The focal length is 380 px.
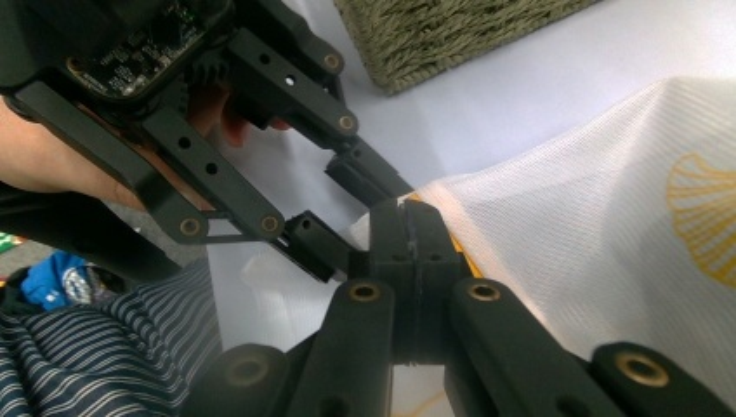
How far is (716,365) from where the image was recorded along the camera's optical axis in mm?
104

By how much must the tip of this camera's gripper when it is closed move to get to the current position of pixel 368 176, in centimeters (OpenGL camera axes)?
(-0.8, 1.9, -3.9)

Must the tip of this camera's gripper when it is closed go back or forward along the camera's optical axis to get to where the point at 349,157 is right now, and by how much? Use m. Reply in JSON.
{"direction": "forward", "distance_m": 0.036}

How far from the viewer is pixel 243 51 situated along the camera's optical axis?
0.130 meters

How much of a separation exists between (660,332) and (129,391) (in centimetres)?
26.8

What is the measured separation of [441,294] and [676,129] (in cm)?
13.7

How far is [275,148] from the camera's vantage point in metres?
0.201

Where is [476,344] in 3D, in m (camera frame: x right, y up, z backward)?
(0.017, -0.021, -0.059)

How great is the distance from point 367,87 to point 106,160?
0.422ft

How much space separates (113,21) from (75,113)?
0.029m

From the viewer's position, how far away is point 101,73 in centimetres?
10.7

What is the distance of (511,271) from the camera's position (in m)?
0.141

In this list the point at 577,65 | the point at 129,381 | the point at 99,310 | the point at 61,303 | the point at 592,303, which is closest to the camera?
the point at 592,303

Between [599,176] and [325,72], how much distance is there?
117 mm

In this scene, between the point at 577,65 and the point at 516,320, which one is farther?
the point at 577,65

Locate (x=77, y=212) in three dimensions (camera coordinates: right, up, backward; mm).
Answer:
(-258, -4, -332)

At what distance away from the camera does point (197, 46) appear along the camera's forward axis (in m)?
0.119

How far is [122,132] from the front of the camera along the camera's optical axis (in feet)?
0.390

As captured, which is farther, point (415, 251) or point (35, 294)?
point (35, 294)

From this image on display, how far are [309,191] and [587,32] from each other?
15.4 cm

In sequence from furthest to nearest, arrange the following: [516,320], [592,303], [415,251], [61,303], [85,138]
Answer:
[61,303], [592,303], [85,138], [415,251], [516,320]

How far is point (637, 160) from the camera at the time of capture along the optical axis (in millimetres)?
149

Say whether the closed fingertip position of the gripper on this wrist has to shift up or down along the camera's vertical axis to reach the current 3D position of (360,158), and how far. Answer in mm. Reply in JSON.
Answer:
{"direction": "up", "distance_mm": 26}

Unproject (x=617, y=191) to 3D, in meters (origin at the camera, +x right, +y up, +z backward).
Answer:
(0.098, 0.006, -0.147)

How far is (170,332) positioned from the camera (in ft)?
0.898

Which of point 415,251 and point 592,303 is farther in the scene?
point 592,303

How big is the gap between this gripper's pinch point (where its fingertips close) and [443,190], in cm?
5.1
